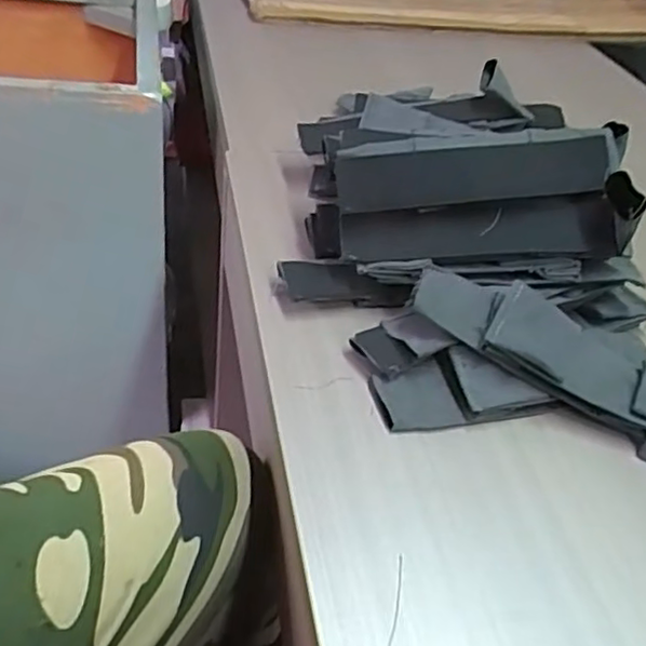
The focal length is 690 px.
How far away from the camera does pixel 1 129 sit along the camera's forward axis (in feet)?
2.40

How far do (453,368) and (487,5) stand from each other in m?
0.83

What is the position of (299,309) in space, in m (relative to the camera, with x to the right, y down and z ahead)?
(-0.016, -0.009, 0.476)

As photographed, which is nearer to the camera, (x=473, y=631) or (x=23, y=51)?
(x=473, y=631)

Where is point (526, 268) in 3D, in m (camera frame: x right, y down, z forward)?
(0.138, -0.037, 0.465)

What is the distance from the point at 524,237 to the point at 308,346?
0.16 m

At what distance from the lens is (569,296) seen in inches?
18.67

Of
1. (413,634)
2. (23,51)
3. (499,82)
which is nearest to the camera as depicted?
(413,634)

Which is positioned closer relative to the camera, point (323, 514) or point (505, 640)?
point (505, 640)

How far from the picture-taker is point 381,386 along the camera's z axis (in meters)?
0.42

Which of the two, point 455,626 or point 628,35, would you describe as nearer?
point 455,626

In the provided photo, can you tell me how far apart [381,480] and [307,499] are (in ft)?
0.14

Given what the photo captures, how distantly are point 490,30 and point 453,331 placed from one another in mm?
753

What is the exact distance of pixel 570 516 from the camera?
1.230 feet

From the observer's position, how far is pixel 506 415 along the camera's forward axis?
1.375 ft

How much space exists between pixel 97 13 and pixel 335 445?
879 millimetres

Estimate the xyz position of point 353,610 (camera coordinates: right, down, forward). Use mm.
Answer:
(14, 134, 320)

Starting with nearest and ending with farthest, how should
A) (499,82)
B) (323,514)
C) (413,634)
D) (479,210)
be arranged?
(413,634) < (323,514) < (479,210) < (499,82)

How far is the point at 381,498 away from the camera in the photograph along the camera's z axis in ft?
1.22

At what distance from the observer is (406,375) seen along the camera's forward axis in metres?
0.43

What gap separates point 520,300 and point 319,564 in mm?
197

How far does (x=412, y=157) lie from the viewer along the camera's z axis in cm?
45.6

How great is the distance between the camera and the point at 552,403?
426 mm
